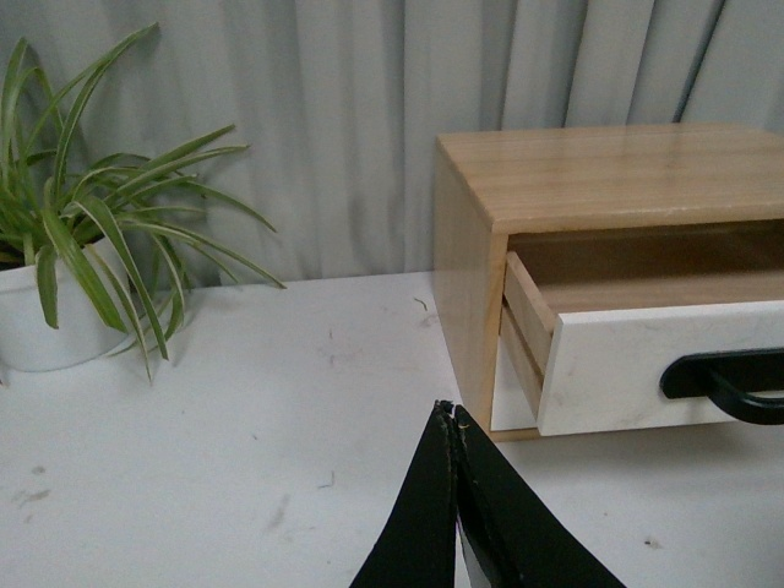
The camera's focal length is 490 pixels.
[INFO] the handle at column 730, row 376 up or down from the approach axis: Down.
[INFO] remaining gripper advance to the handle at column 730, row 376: 125 millimetres.
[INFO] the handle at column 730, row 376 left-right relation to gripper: Right.
